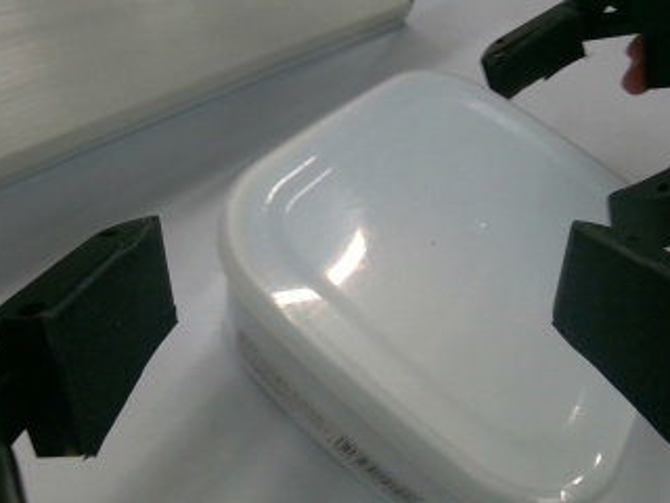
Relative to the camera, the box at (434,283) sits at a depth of 0.116 m.
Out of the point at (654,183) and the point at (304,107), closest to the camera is the point at (654,183).
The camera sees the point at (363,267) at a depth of 0.113 m.
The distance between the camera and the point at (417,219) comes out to 0.125 m.
